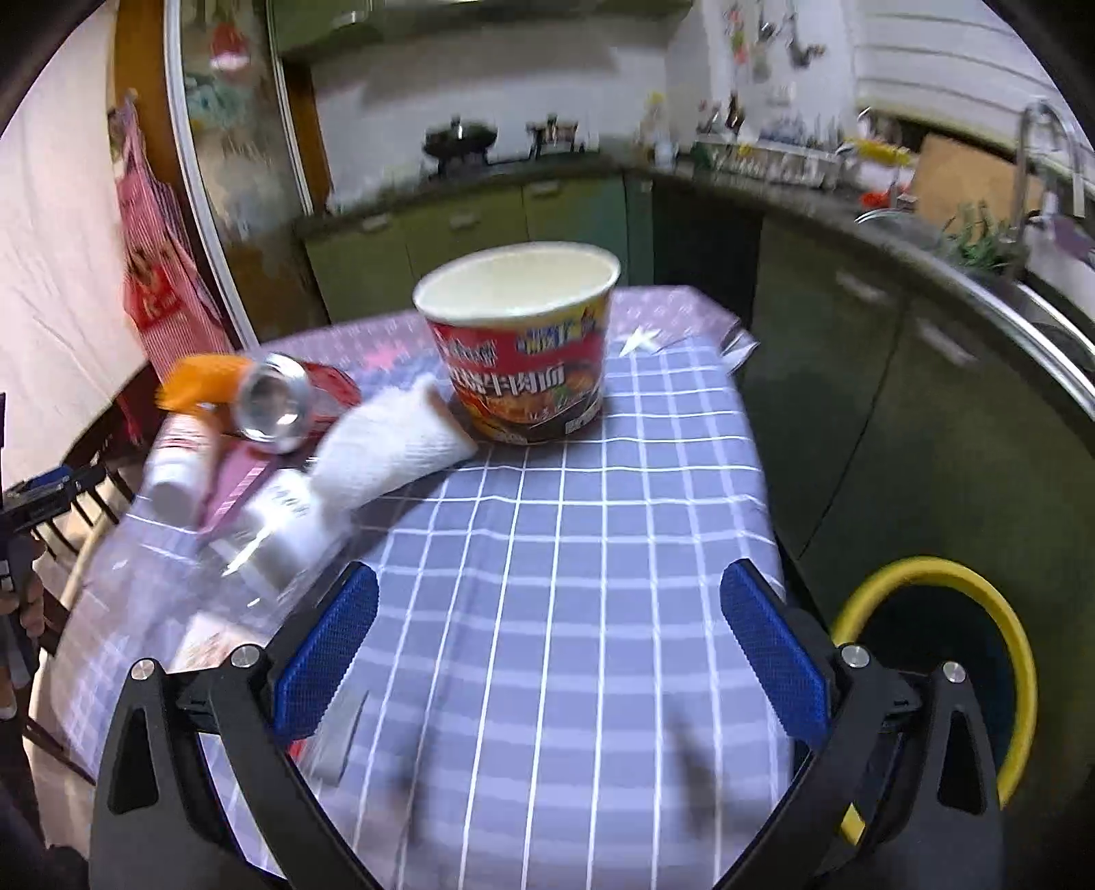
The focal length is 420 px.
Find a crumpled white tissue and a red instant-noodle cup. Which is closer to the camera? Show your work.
Crumpled white tissue: at (391, 445), depth ≈ 22.9 cm
Red instant-noodle cup: at (519, 342), depth ≈ 20.2 cm
Comparison: 20.2 < 22.9
Closer: red instant-noodle cup
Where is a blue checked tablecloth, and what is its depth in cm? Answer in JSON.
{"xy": [561, 547], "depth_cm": 21.9}
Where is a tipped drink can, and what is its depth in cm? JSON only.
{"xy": [280, 405], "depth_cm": 21.4}
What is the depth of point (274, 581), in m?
0.179
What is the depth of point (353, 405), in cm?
28.9
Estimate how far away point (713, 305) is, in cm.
36.1
